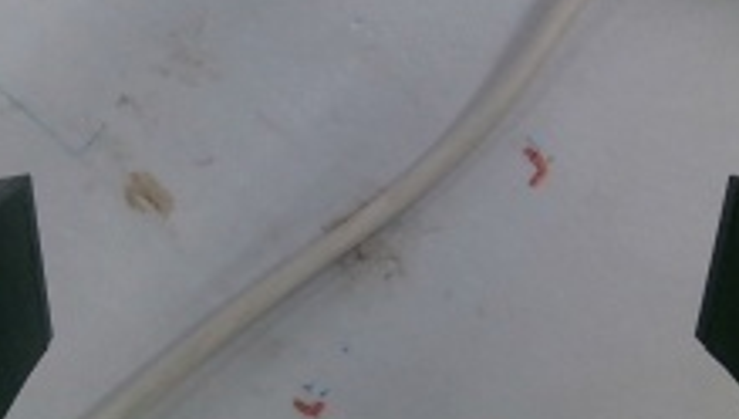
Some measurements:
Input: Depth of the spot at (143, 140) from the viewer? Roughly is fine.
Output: 21cm.
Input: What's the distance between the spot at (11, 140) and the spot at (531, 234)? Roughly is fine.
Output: 15cm.
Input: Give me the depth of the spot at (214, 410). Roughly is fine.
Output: 21cm.
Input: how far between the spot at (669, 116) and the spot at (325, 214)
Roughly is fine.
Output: 10cm.
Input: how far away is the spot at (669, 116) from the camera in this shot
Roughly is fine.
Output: 21cm.
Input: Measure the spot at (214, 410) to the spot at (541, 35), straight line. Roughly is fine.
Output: 14cm.
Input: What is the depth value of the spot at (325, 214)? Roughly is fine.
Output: 21cm.
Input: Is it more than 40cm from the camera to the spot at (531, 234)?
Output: No.
